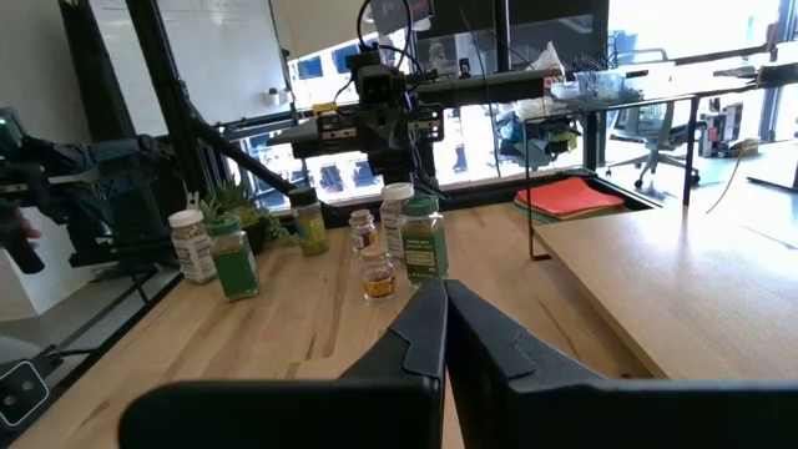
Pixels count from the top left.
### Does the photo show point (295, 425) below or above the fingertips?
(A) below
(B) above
A

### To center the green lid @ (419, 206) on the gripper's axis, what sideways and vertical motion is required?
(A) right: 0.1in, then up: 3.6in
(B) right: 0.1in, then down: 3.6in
B

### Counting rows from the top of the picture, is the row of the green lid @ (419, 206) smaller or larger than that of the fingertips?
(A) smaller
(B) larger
A

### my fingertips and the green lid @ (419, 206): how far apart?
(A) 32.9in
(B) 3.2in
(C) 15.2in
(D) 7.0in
C

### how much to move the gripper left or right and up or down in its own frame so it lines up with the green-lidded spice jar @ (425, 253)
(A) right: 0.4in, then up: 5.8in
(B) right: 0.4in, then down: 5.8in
B

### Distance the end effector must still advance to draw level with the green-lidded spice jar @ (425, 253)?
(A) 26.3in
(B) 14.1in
B

